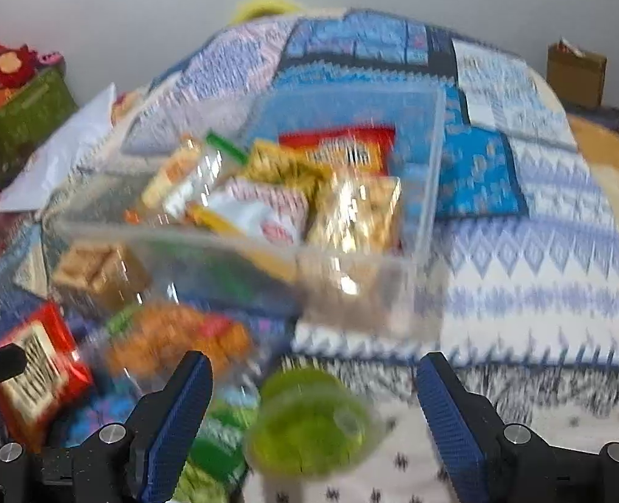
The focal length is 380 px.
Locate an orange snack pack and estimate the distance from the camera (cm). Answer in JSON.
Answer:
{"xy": [183, 339], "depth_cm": 18.3}

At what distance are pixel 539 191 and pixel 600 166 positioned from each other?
0.339ft

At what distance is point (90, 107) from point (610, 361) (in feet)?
3.64

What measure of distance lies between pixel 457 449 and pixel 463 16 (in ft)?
4.67

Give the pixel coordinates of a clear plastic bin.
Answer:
(421, 254)

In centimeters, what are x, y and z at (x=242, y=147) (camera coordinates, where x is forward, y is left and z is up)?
(35.9, 6.6, 10.3)

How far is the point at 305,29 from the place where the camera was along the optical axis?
0.48 metres

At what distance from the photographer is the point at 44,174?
0.78 meters

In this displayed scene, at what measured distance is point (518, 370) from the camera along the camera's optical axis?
0.508ft

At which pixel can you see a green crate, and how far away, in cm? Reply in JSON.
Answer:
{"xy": [19, 120], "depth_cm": 111.8}

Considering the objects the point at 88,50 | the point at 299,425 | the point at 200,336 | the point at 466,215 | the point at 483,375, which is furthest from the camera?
the point at 88,50

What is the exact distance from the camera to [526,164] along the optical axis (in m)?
0.27

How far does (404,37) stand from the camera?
449mm

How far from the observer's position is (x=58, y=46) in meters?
1.23

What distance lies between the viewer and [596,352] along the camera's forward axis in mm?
147

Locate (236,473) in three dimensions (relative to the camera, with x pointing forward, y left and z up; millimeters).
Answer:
(149, 34, -101)

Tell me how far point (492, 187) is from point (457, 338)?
12.7 centimetres

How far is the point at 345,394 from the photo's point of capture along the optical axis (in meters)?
0.14

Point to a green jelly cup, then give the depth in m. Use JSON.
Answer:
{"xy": [305, 424], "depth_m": 0.136}

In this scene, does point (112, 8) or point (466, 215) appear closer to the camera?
point (466, 215)

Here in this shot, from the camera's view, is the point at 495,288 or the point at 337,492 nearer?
the point at 337,492

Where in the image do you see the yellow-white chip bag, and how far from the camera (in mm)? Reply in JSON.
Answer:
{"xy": [256, 211], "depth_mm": 207}
